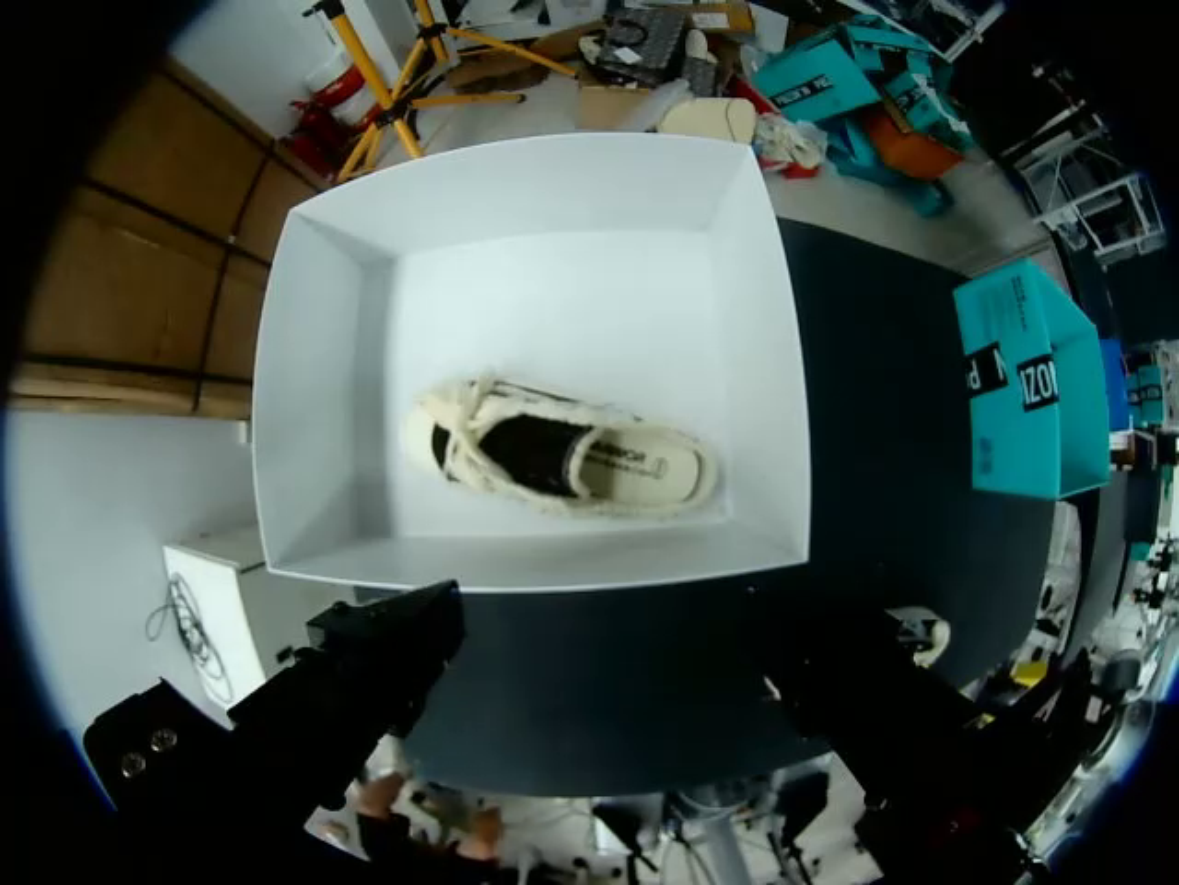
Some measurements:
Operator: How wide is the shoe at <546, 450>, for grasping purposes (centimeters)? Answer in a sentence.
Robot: The shoe at <546, 450> is approximately 8.0 cm in width.
